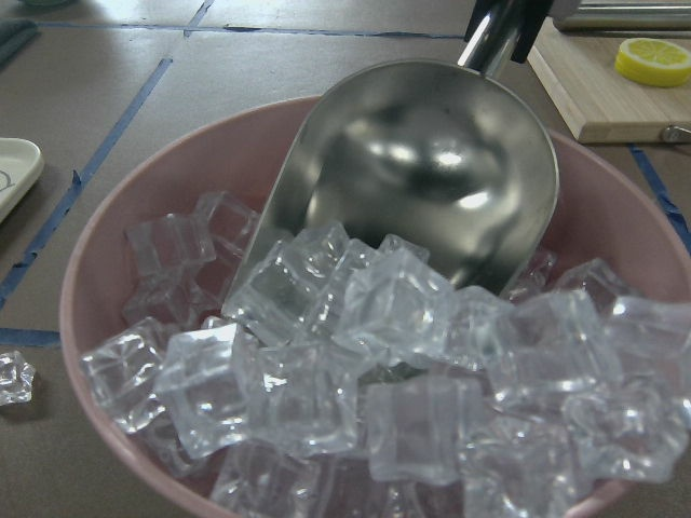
Looking through the camera, pixel (588, 29) is about 0.480 meters away.
The straight-line distance between pixel (476, 198) and pixel (13, 266) is 0.263 meters.
Comparing pixel (25, 444) and pixel (113, 63), the more distant object is pixel (113, 63).
A straight line from pixel (113, 63) to pixel (18, 204) would be 0.208 meters long.
